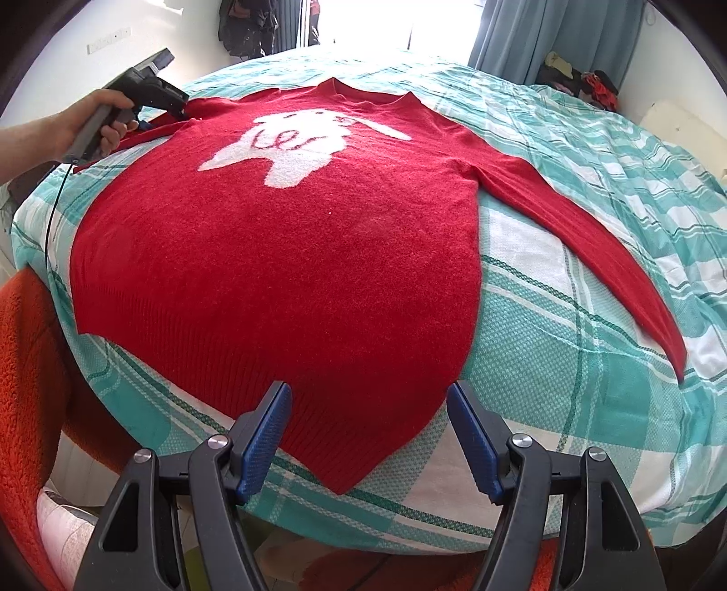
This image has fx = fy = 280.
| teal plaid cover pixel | (568, 341) |
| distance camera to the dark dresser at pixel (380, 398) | dark dresser not visible |
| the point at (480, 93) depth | 56.8 cm |
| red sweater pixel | (272, 255) |
